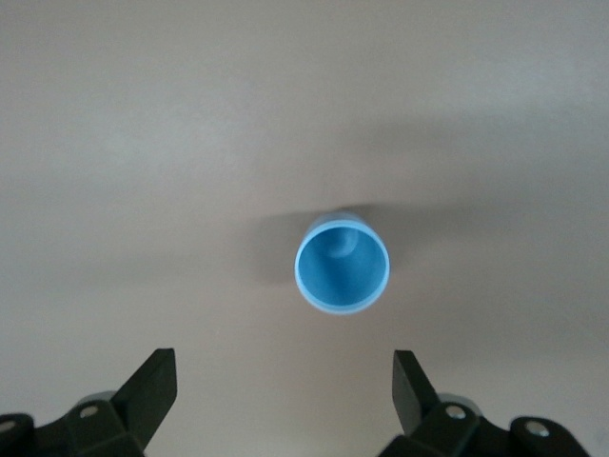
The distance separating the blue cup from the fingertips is 23 centimetres.
